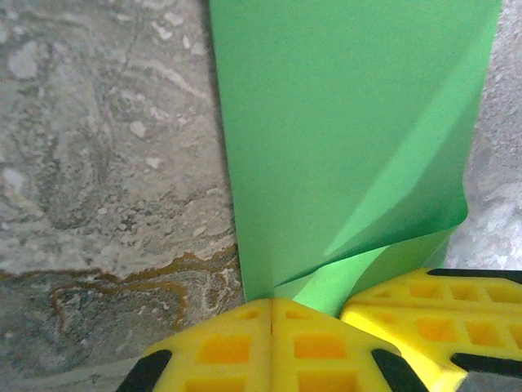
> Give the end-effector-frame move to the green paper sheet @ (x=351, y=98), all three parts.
Right by 0.020 metres, up by 0.059 metres, forward by 0.015 metres
